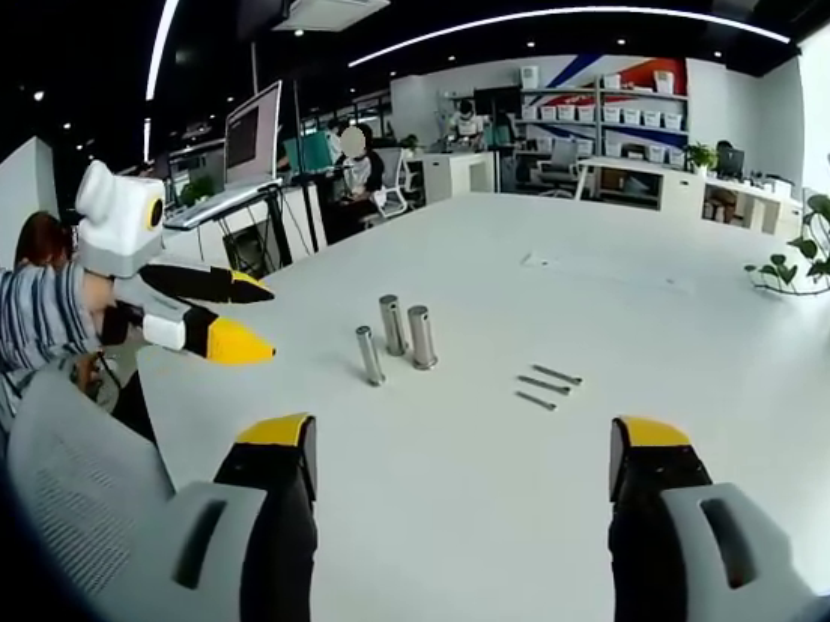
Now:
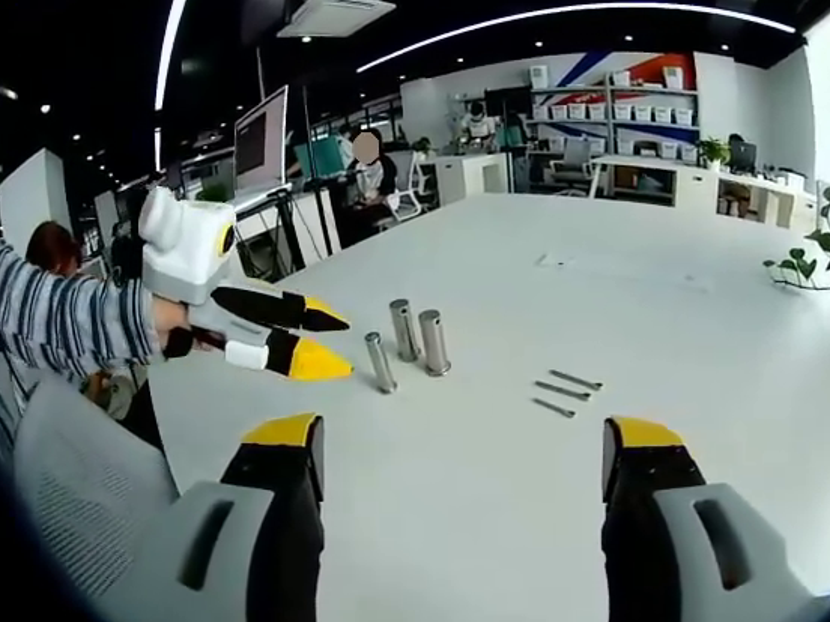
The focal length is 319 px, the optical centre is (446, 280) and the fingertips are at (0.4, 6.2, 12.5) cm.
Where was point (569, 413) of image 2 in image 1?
[550, 406]
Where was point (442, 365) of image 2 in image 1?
[429, 359]
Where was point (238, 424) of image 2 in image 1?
[230, 421]
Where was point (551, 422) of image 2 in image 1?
[534, 416]
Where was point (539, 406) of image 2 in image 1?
[522, 399]
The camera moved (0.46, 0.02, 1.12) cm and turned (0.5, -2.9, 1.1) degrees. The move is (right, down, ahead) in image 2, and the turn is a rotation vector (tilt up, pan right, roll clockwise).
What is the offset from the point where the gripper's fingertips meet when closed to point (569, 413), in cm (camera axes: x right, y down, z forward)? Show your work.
Match in image 1: (550, 406)
Lens distortion: too large to triangulate
Estimated depth ≈ 23.7 cm
Right of the camera ≈ 10.3 cm
Down from the camera ≈ 11.2 cm
Offset = (right, down, depth) − fingertips = (10.3, 11.2, 23.7) − (0.4, 6.2, 12.5) = (9.9, 5.0, 11.2) cm
Would the fingertips close on that exact spot? no
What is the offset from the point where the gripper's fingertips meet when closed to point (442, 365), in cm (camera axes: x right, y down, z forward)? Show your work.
Match in image 1: (429, 359)
Lens distortion: small
With the camera's turn undone = (429, 359) rotated by (-0.5, 2.9, -1.1) degrees = (447, 362)
Shift in x = 447 − 442 = 5 px, too small to triangulate
Estimated depth ≈ 30.4 cm
Right of the camera ≈ -0.4 cm
Down from the camera ≈ 8.4 cm
Offset = (right, down, depth) − fingertips = (-0.4, 8.4, 30.4) − (0.4, 6.2, 12.5) = (-0.8, 2.2, 17.9) cm
Would the fingertips close on that exact spot? no
